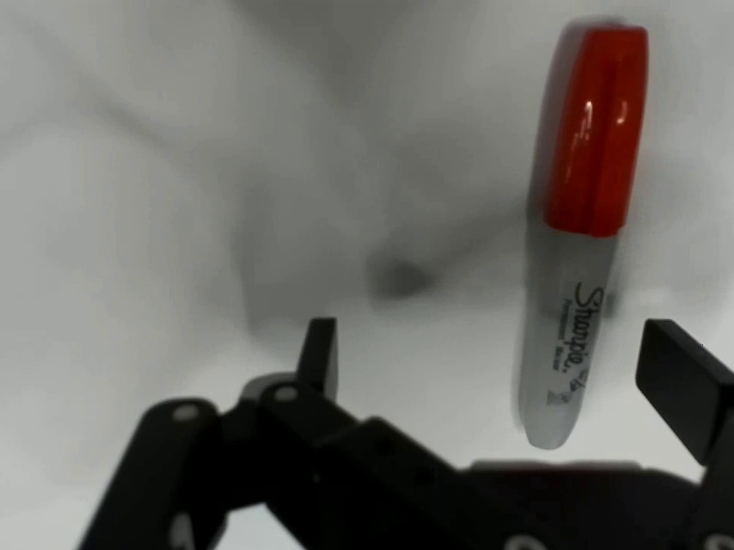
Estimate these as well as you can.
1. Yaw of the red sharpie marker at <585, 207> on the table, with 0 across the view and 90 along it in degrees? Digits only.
88
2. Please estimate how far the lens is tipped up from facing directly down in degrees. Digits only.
30
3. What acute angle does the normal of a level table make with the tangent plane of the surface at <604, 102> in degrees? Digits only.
67
